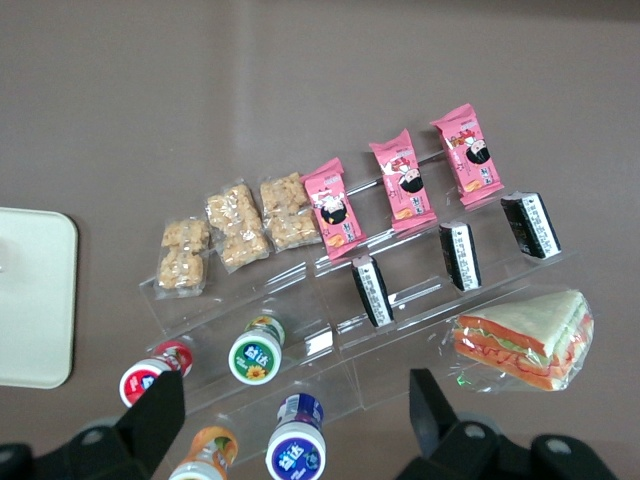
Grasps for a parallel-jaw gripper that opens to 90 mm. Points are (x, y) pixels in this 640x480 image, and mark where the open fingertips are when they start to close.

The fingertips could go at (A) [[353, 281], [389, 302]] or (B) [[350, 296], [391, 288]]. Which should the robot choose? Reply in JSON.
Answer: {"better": "B", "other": "too_narrow"}

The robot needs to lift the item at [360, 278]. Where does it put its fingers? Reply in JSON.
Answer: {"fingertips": [[350, 298], [392, 285]]}

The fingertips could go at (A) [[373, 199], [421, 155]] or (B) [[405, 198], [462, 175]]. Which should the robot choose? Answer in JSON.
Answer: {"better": "A", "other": "finger_hits_object"}

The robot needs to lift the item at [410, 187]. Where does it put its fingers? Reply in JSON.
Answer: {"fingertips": [[375, 193], [423, 176]]}

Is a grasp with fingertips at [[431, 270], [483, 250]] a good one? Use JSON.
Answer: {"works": true}

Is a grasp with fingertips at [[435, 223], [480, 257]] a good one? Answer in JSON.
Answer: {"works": true}

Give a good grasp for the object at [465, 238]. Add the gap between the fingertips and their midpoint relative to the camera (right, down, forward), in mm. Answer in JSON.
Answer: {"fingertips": [[432, 259], [479, 246]], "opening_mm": 57, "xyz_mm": [156, 15, 455]}

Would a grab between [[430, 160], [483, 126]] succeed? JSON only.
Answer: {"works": true}

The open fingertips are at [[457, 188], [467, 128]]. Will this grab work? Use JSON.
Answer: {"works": false, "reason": "too_narrow"}

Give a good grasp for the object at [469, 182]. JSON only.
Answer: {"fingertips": [[435, 172], [491, 152]]}

